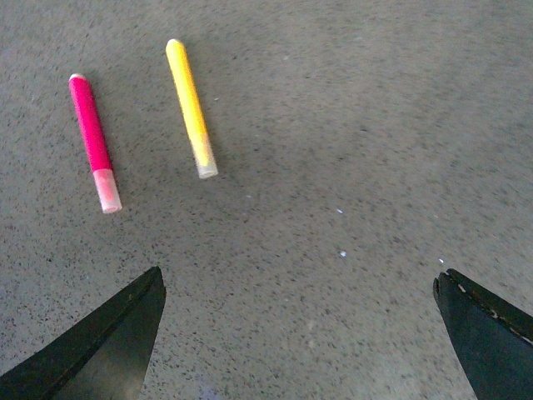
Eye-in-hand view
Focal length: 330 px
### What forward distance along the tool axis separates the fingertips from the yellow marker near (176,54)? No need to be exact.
24 cm.

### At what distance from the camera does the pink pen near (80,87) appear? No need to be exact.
29 cm.

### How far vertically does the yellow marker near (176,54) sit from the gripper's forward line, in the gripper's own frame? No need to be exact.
4 cm up.

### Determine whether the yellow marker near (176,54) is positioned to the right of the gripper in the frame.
No.

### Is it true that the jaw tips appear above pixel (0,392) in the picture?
Yes.

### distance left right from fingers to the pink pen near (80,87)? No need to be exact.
17 cm left.

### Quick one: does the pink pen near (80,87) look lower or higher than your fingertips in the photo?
Higher.

